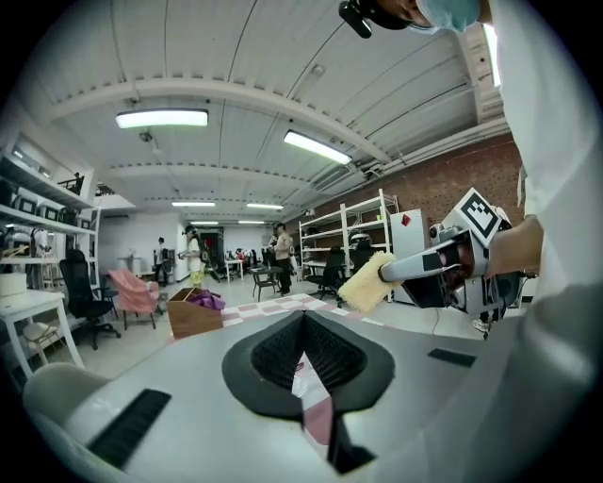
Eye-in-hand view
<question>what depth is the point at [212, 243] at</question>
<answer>approximately 5.25 meters</answer>
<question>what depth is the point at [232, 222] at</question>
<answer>approximately 5.32 meters</answer>
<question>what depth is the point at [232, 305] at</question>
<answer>approximately 2.59 meters</answer>
